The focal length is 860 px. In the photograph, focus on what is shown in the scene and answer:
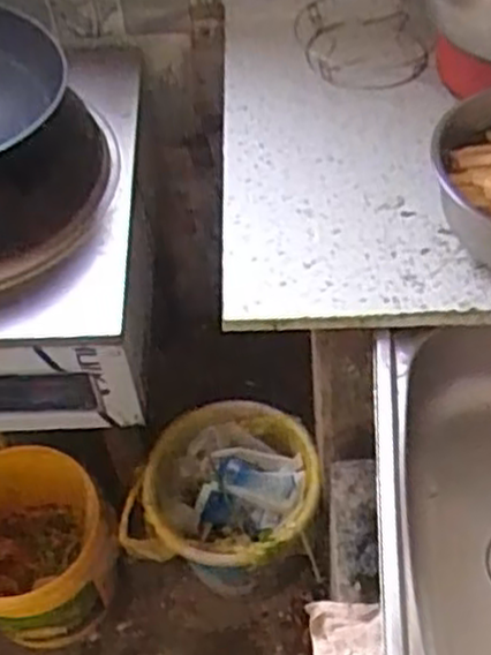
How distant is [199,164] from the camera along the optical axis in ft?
4.628

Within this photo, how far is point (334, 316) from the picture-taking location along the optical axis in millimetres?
887

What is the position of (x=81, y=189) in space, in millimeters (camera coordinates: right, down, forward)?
(-199, -166, 1077)

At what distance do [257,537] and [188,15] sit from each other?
2.400ft

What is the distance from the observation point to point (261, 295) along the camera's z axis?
3.007 feet

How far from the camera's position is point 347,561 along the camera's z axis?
3.255 feet

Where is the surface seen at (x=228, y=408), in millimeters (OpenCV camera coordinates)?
(-26, 128, 1336)

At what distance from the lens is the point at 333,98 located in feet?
3.589

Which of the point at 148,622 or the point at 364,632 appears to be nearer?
the point at 364,632

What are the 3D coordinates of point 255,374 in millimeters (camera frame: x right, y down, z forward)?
(21, 97, 1766)

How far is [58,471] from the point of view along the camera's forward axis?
1365 mm

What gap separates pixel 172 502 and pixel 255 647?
284 millimetres

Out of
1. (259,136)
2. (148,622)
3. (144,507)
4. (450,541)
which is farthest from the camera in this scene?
(148,622)

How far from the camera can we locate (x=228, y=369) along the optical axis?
1764 mm

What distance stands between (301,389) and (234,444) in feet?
1.503

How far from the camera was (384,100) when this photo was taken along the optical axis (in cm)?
108.3

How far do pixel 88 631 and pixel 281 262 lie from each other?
2.585ft

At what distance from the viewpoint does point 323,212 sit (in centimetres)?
97.2

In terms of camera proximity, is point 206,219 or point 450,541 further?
point 206,219

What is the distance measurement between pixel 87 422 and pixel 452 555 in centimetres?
50.7

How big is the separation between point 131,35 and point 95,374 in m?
0.508

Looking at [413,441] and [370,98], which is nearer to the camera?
[413,441]

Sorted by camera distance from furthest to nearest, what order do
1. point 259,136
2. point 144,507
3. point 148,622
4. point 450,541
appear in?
point 148,622 → point 144,507 → point 259,136 → point 450,541
